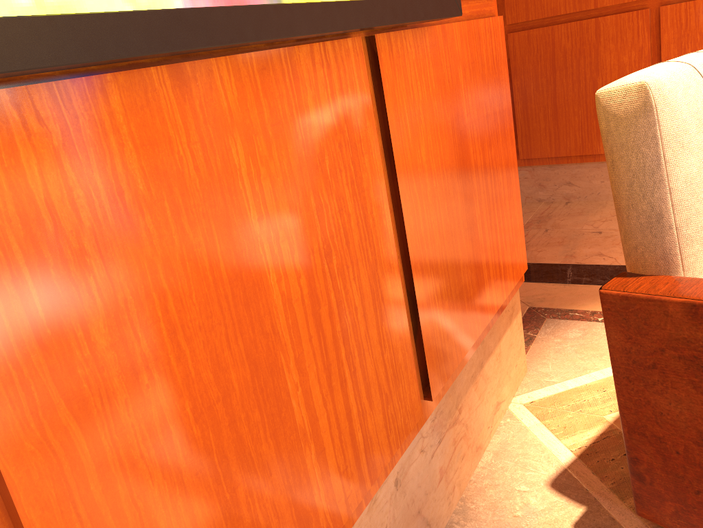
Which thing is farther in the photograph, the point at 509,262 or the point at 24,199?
the point at 509,262

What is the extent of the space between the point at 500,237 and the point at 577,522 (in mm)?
716

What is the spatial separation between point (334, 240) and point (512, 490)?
36.8 inches

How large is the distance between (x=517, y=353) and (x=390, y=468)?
0.88m

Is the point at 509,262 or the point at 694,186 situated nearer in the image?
the point at 694,186

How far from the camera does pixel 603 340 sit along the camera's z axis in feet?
6.96

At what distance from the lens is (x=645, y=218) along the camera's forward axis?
1189 mm

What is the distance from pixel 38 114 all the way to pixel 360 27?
0.50 meters

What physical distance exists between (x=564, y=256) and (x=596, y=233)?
0.35 m

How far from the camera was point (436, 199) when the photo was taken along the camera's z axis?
1304 millimetres

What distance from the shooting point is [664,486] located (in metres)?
1.24

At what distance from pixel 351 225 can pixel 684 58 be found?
0.83 metres

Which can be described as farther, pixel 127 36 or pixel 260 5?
pixel 260 5

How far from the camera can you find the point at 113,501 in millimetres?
625

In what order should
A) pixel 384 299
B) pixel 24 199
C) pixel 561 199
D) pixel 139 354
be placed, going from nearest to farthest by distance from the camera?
pixel 24 199 → pixel 139 354 → pixel 384 299 → pixel 561 199

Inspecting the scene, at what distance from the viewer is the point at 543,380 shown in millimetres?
1956

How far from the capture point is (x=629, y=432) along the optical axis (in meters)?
1.26

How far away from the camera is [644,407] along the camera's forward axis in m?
1.22

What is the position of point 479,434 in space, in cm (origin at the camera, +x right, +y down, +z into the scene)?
(35, 53, 164)

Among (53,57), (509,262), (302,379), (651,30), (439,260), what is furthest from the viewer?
(651,30)

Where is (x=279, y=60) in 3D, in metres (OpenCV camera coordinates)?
(-0.10, -0.25, 0.85)

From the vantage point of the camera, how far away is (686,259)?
1.18 metres

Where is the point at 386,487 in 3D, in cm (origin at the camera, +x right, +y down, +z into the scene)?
(7, 49, 120)
